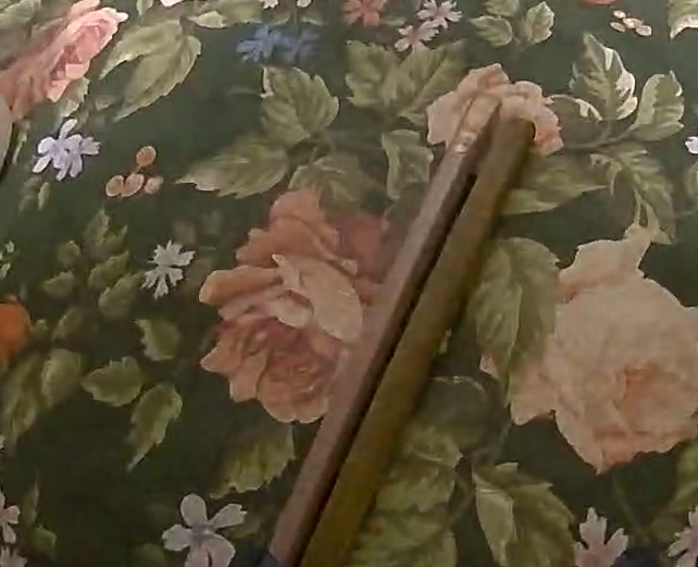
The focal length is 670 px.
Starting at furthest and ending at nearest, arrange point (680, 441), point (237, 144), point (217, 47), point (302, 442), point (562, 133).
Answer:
point (217, 47)
point (237, 144)
point (562, 133)
point (302, 442)
point (680, 441)

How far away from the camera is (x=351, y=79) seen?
0.606ft

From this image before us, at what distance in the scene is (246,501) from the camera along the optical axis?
133 mm

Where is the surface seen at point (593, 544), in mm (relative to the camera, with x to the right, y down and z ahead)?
(45, 48, 113)

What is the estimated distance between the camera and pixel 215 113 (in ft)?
0.621

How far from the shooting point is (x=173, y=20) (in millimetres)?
220

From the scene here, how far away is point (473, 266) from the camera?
0.146 metres

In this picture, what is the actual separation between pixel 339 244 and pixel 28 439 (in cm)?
9.1

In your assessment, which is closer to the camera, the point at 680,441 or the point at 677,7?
the point at 680,441

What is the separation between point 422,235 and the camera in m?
0.149

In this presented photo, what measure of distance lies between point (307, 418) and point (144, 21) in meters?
0.165

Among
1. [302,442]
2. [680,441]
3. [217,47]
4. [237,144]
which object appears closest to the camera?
[680,441]

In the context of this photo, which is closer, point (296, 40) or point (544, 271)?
point (544, 271)

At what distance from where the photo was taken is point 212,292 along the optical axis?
0.519 feet

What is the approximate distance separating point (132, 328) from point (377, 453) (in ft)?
0.232

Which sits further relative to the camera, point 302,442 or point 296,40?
point 296,40

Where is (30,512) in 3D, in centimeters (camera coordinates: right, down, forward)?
(-7.9, 5.1, 14.3)

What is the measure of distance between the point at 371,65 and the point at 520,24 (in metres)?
0.045

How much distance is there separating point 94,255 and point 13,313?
1.15 inches

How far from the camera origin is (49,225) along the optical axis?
0.608 feet

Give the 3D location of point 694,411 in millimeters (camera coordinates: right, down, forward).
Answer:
(67, 24, 117)

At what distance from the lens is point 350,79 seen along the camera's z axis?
0.185 metres

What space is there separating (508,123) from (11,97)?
181mm
